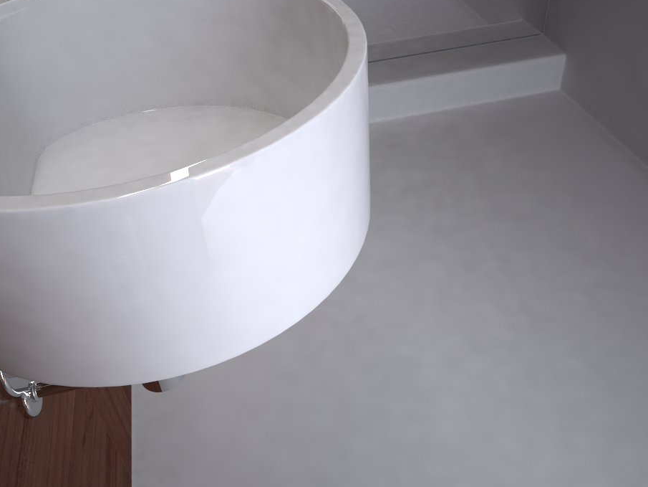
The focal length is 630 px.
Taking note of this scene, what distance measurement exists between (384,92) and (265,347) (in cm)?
100

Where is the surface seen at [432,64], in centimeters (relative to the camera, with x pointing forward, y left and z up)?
(209, -36, 59)

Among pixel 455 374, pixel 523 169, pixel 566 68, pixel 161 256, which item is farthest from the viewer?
pixel 566 68

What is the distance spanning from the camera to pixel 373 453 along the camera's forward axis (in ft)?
3.89

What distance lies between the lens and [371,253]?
5.26 ft

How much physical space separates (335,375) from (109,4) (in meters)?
0.88

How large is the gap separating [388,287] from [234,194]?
1141mm

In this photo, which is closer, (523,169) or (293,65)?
(293,65)

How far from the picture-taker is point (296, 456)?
47.0 inches

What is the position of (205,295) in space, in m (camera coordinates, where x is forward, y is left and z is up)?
(0.43, 0.08, -0.04)

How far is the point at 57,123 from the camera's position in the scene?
0.71 metres

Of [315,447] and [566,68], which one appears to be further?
[566,68]

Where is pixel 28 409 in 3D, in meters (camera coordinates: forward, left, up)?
(0.72, 0.33, -0.19)

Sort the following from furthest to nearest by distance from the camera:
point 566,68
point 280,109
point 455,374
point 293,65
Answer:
point 566,68
point 455,374
point 280,109
point 293,65

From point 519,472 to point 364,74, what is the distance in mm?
909

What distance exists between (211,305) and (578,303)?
1.19 meters

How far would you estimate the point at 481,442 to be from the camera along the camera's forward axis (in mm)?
1190

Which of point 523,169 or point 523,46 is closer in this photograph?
point 523,169

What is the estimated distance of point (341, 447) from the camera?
120cm

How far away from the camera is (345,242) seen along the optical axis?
1.71 ft

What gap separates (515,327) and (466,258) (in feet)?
0.78

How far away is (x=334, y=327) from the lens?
1.43 meters

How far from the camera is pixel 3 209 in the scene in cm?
36
